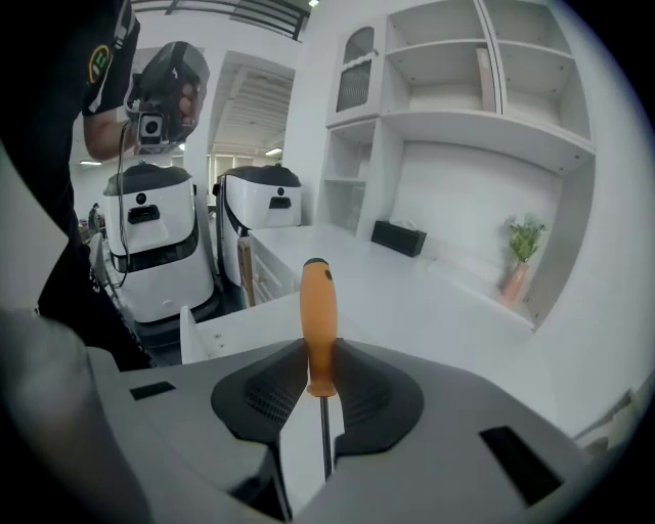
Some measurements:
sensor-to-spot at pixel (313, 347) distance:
10.3 cm
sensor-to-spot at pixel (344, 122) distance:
54.3 cm
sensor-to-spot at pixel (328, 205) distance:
80.9 cm
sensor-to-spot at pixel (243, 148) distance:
399.1 cm
